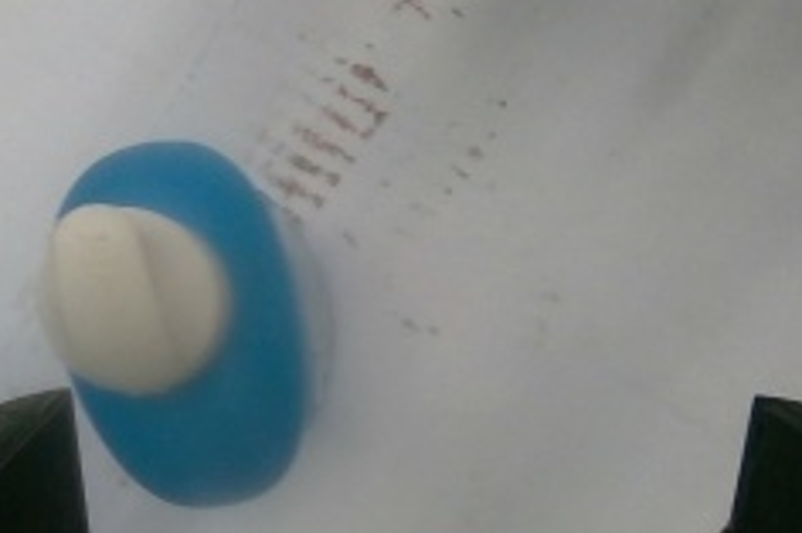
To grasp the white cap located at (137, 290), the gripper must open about 1.2 inches.
